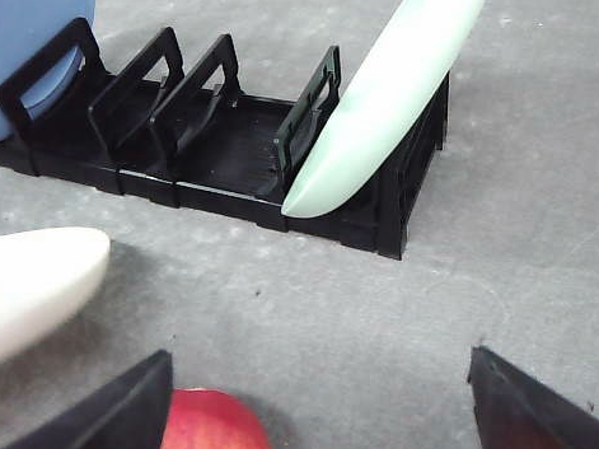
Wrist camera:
Measured in 3D, the distance from point (459, 373) to point (197, 179) is 0.23 m.
Point (569, 192) appears at a camera distance of 0.38 m.
Along the camera's viewing axis, point (197, 179) is 0.43 m out.
The distance from the camera to point (424, 173) is 0.40 m.
